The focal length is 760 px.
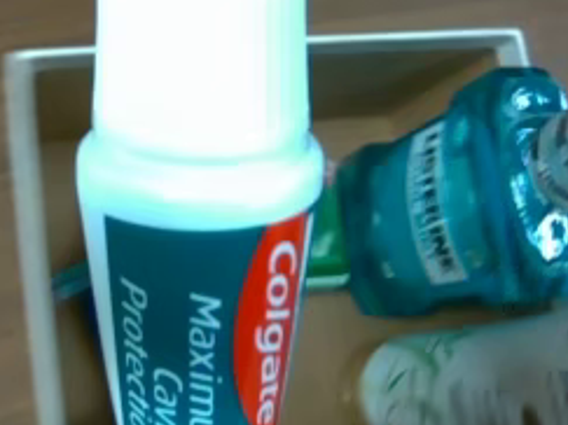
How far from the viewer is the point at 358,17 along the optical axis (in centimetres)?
39.1

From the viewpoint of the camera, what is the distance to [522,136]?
243mm

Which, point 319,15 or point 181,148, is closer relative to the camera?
point 181,148

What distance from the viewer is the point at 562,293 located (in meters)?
0.25

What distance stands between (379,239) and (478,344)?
6.9cm

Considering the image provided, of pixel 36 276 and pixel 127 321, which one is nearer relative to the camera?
pixel 127 321

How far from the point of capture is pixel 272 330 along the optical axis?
0.216 feet

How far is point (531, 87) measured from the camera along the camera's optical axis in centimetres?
25.0

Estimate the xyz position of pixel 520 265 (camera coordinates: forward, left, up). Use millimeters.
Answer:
(244, -72, -16)

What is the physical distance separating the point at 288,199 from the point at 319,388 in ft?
0.98

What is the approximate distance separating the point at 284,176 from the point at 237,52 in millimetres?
10

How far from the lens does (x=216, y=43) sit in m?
0.06

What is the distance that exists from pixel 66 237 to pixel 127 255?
0.877 ft

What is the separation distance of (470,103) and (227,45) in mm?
209

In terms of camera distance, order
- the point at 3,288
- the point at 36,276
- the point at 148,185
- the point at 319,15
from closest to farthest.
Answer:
the point at 148,185 < the point at 36,276 < the point at 3,288 < the point at 319,15

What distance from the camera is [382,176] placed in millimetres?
314

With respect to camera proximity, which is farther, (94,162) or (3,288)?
(3,288)

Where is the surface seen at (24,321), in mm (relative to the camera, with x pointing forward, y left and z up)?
(311, 110, -46)

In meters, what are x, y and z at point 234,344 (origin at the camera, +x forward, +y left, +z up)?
(0.064, 0.004, -0.011)

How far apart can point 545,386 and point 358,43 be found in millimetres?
130

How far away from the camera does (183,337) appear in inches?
2.50

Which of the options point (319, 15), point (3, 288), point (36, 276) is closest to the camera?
point (36, 276)

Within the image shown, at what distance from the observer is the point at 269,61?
61mm
